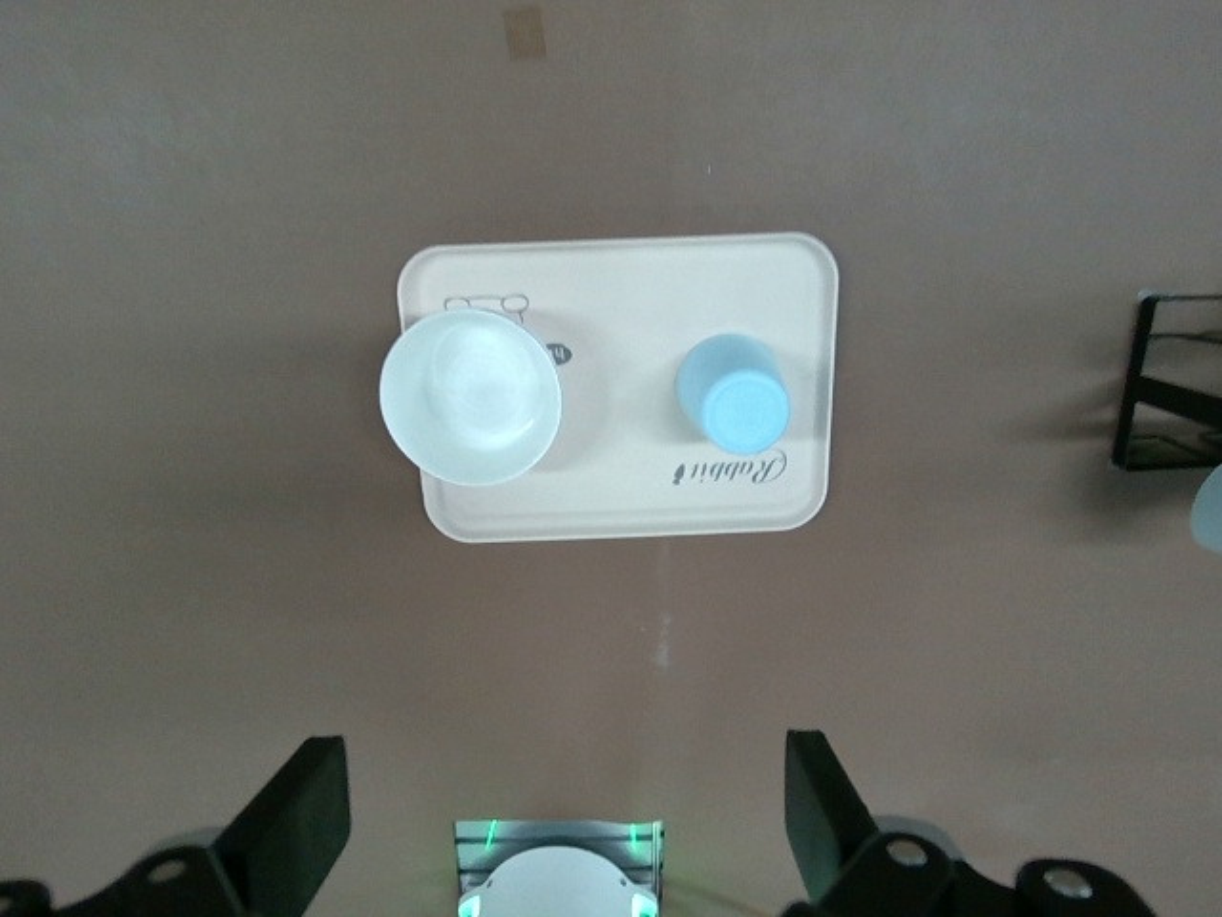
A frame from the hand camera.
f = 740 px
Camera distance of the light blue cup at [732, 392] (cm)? Around 45.3 centimetres.
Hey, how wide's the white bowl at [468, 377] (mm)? roughly 117 millimetres
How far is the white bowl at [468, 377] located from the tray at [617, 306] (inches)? About 4.6 inches, straight-line.
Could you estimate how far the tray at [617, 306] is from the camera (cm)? Approximately 52.3 centimetres.
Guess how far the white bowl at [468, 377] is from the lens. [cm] Close to 52.2 centimetres.
